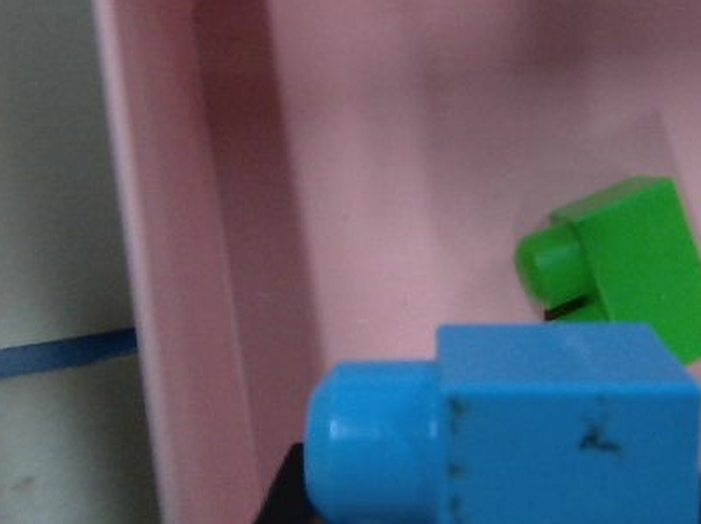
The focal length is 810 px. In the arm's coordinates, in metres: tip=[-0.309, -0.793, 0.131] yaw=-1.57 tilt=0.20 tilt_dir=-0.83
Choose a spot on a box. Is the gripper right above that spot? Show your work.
Box: pixel (388, 41)
Going straight down, the gripper lands at: (493, 473)
Error right in the image ≈ -0.006 m
Error up in the image ≈ 0.114 m
Image right, in the arm's axes = (cos(yaw), sin(yaw)) = (cos(-1.57), sin(-1.57)) = (0.001, -1.000)
Image up, in the arm's axes = (-sin(yaw), cos(yaw)) = (1.000, 0.001)
Move = error right × image right + error up × image up = -0.006 × (0.001, -1.000) + 0.114 × (1.000, 0.001) = (0.114, 0.006) m
New position = tip + move = (-0.309, -0.793) + (0.114, 0.006) = (-0.195, -0.787) m
Distance to move = √(0.114² + 0.006²) = 0.114 m
Lined up (within 0.02 m)? 0.114 ≥ 0.02, so no
